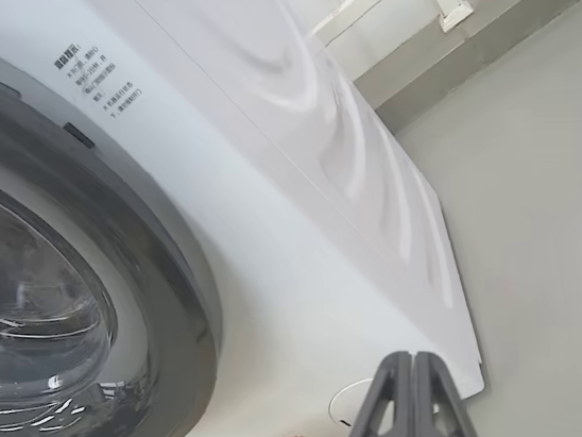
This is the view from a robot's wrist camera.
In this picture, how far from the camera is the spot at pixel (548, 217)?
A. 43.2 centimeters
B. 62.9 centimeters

B. 62.9 centimeters

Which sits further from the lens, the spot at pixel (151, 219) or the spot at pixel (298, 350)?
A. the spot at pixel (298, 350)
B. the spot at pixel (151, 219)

A. the spot at pixel (298, 350)

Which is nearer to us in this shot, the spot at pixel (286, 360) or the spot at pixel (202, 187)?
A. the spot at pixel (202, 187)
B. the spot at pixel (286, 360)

A. the spot at pixel (202, 187)

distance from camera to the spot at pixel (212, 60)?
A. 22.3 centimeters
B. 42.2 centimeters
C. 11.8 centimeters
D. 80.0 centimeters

B. 42.2 centimeters

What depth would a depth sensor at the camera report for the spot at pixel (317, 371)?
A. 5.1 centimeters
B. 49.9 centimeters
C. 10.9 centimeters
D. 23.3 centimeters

B. 49.9 centimeters

